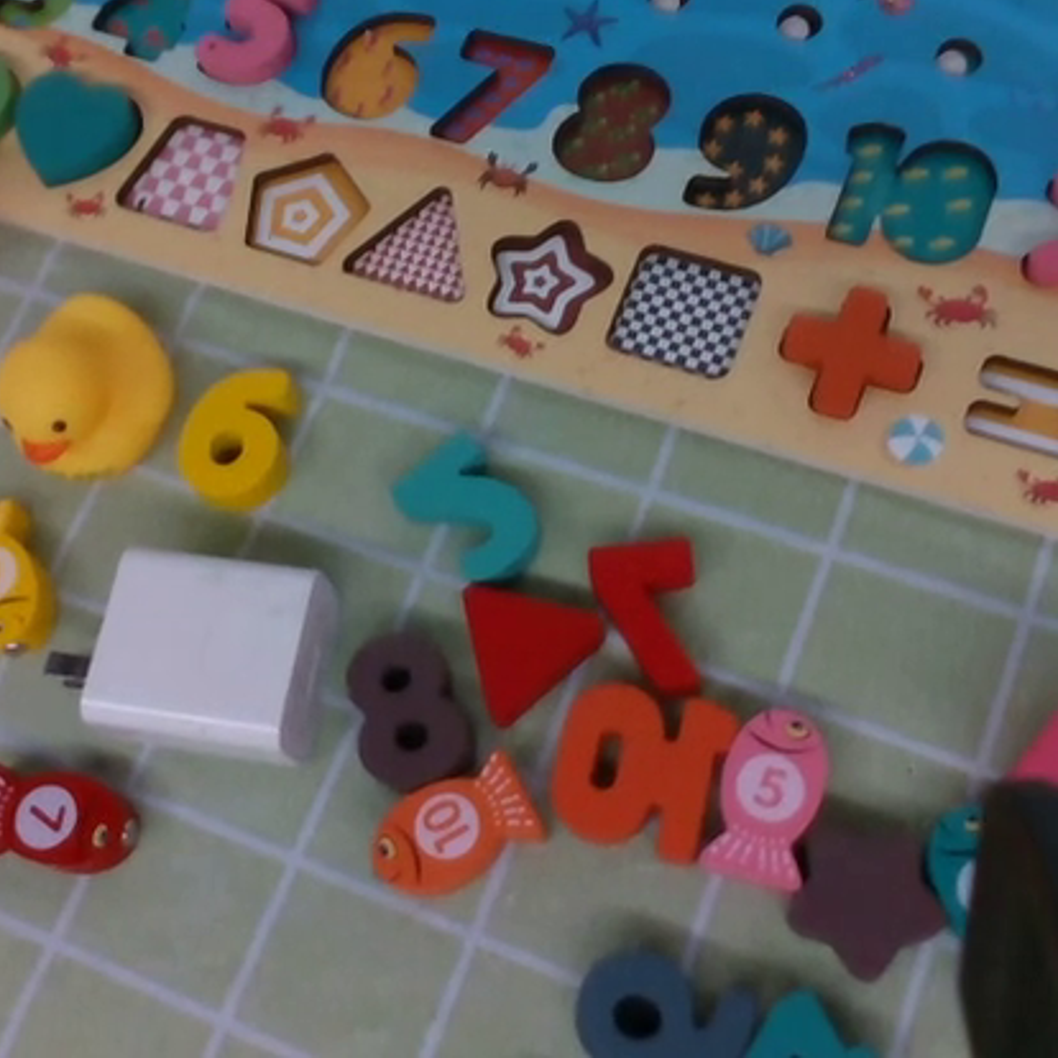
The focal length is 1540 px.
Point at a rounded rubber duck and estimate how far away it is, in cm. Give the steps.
Pixel: (85, 387)
Edge pixels: (22, 449), (154, 337)
Span in pixels = √((154 - 22)² + (449 - 337)²) = 173 px
True span ≈ 5.0 cm
Depth = focal length × true span / span in pixels = 1540 × 5.0 / 173 = 44.5 cm
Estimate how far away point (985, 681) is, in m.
0.38
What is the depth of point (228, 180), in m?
0.48
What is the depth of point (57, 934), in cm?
38.9
